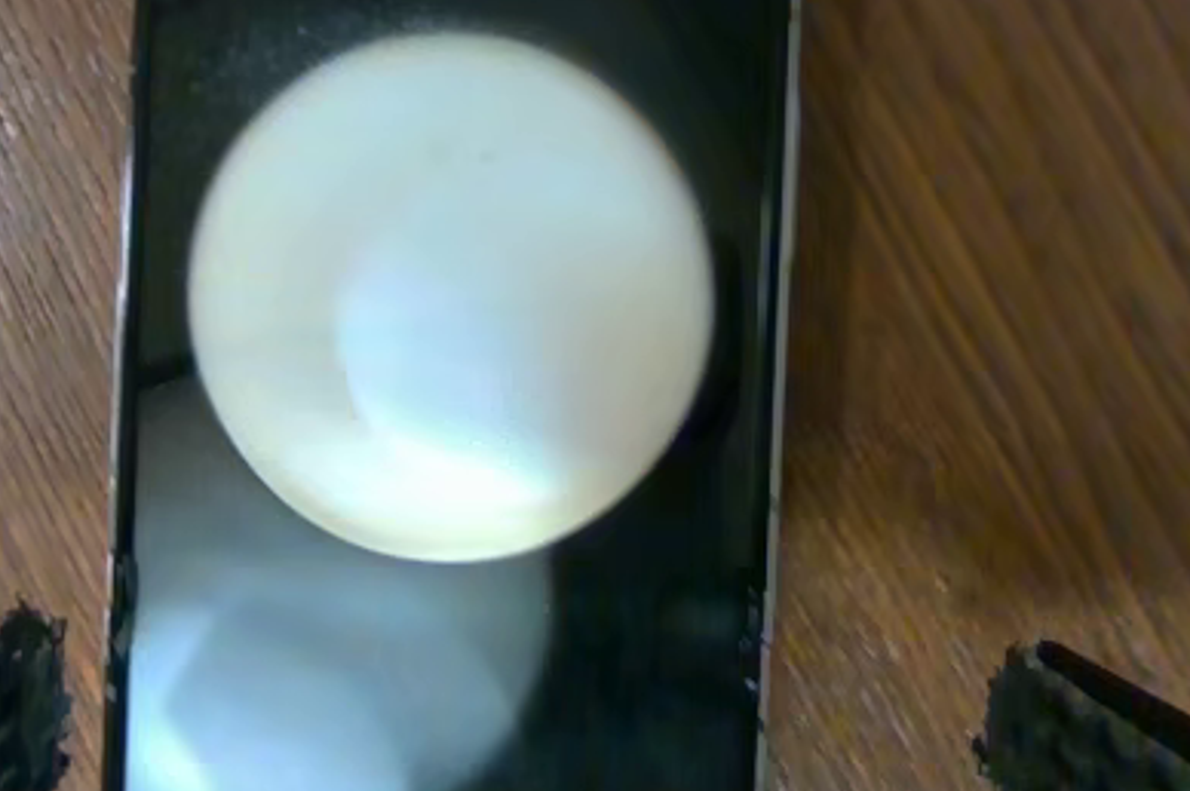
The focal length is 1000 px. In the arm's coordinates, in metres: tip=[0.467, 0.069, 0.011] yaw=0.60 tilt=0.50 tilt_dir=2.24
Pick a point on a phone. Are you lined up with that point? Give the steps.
Phone: at (458, 225)
Where the gripper would land: (541, 644)
Gap right in the image ≈ -0.010 m
Gap up in the image ≈ 0.047 m
Image right, in the arm's axes = (cos(yaw), sin(yaw)) = (cos(0.60), sin(0.60)) = (0.825, 0.565)
Image up, in the arm's axes = (-sin(yaw), cos(yaw)) = (-0.565, 0.825)
Move = gap right × image right + gap up × image up = -0.010 × (0.825, 0.565) + 0.047 × (-0.565, 0.825) = (-0.035, 0.033) m
Target = tip + move = (0.467, 0.069) + (-0.035, 0.033) = (0.432, 0.102) m
Length of the move = √((-0.035)² + 0.033²) = 0.048 m
Lined up (within 0.02 m)? 0.048 ≥ 0.02, so no
